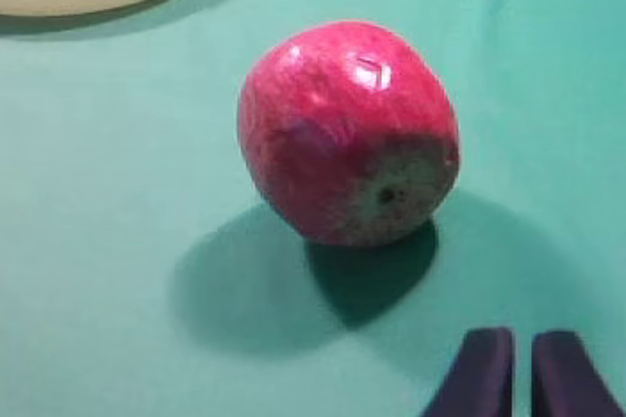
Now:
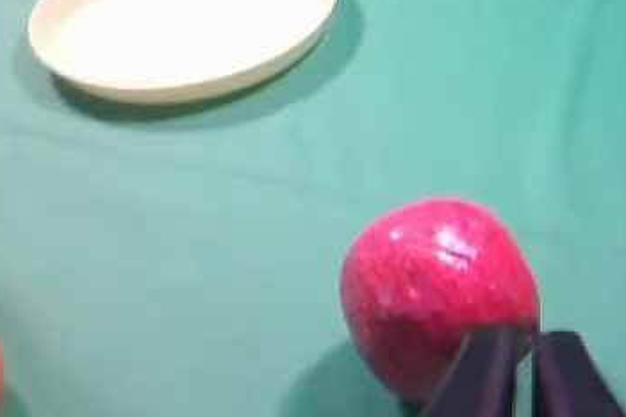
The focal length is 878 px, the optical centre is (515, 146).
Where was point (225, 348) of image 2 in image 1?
[110, 222]
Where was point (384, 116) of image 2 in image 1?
[295, 19]
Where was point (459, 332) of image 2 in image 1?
[369, 139]
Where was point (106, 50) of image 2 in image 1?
out of view
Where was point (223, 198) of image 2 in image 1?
[115, 92]
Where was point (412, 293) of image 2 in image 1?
[316, 98]
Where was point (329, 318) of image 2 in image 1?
[227, 190]
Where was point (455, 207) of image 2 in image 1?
[364, 27]
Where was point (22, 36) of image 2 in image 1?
out of view
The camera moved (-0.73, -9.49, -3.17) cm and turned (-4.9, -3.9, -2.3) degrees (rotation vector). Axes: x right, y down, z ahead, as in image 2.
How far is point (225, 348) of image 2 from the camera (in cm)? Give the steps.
Match in image 1: (110, 222)
Lens distortion: small
With the camera's turn undone = (110, 222) rotated by (4.9, 3.9, 2.3) degrees = (180, 131)
Disparity in y = 131 - 348 = -217 px
Pixels from centre = 131 - 146 = -15 px
Depth = (focal length * move down - pixels from centre * move ahead) / disparity = (878 * (-9.49) - (-15) * (-3.17)) / (-217) = (-8332.22 - 47.55) / (-217) = -8379.77 / (-217) = 38.6 cm
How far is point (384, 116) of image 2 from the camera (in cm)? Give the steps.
Match in image 1: (295, 19)
Lens distortion: small
With the camera's turn undone = (295, 19) rotated by (4.9, 3.9, 2.3) degrees = (361, -64)
Disparity in y = -64 - 116 = -180 px
Pixels from centre = -64 - 146 = -210 px
Depth = (focal length * move down - pixels from centre * move ahead) / disparity = (878 * (-9.49) - (-210) * (-3.17)) / (-180) = (-8332.22 - 665.7) / (-180) = -8997.92 / (-180) = 50.0 cm
